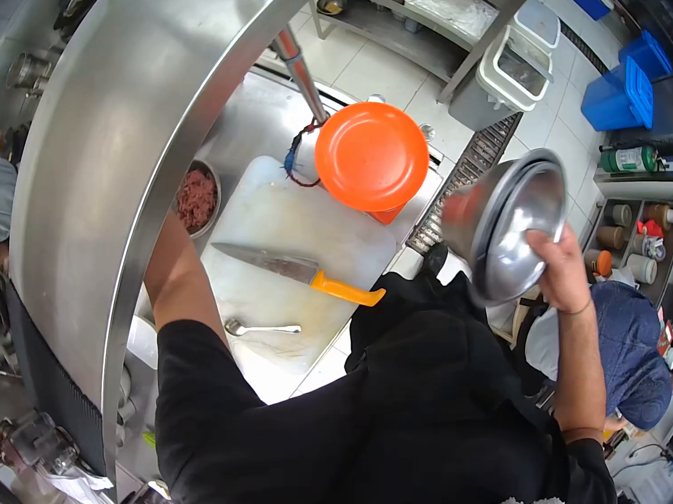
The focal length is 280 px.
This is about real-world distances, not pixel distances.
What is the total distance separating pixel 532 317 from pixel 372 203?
3.059ft

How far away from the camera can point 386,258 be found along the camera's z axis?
1.761ft

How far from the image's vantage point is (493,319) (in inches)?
52.48

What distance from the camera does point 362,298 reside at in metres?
0.531

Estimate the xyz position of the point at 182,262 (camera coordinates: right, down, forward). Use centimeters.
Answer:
(-21.8, 1.4, 34.8)

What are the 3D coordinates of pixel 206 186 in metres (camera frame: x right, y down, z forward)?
(-0.266, -0.137, 0.514)

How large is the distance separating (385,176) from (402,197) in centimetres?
4.7

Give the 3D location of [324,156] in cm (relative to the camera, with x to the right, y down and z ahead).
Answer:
(-1.6, -13.5, 37.4)

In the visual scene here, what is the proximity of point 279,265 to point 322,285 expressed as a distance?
98mm

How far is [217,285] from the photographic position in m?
0.571

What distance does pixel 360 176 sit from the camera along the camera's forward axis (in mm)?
363

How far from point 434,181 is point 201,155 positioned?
0.513m

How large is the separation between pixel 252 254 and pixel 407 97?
1.241 m

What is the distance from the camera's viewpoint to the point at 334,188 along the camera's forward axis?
14.99 inches

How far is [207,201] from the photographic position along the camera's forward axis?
1.713ft

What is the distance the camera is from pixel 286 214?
53.0cm

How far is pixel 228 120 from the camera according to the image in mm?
543
